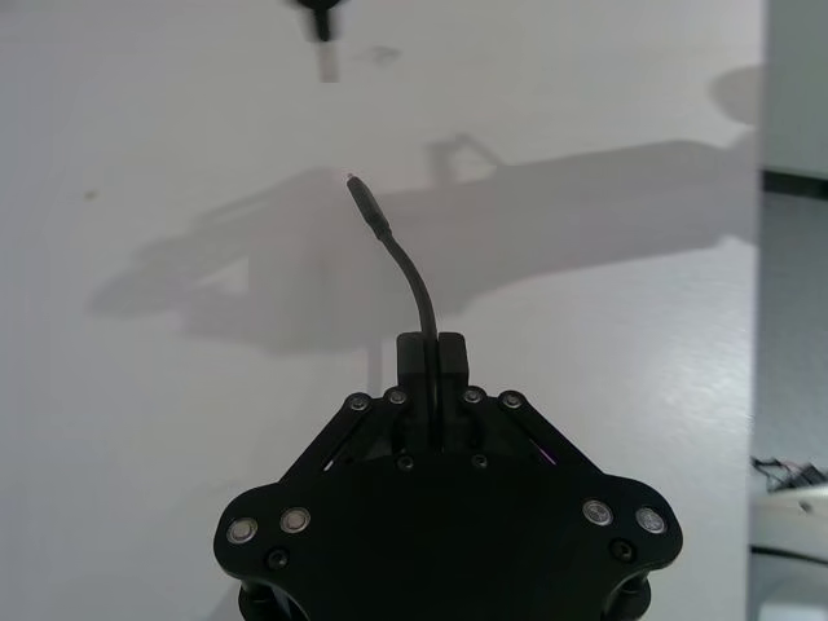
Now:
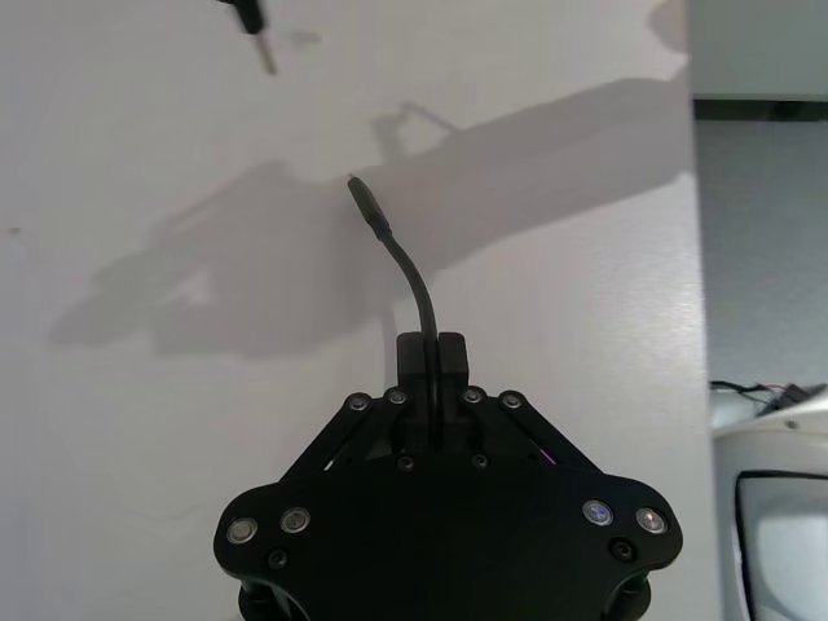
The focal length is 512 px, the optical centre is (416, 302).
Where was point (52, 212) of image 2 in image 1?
[215, 173]
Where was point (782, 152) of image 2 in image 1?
out of view
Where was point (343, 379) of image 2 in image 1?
hidden
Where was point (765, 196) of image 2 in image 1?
out of view
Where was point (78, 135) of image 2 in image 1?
[248, 111]
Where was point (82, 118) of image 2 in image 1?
[254, 97]
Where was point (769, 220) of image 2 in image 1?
out of view
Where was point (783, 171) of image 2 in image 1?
out of view
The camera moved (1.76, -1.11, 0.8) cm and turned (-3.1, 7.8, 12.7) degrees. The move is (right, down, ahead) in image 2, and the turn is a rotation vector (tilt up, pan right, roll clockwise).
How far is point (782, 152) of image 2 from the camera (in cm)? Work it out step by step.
Same point in image 1: out of view, so can't triangulate
Depth ≈ 121.5 cm
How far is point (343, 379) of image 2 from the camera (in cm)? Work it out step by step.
Same point in image 1: hidden, so can't triangulate
Depth ≈ 19.7 cm
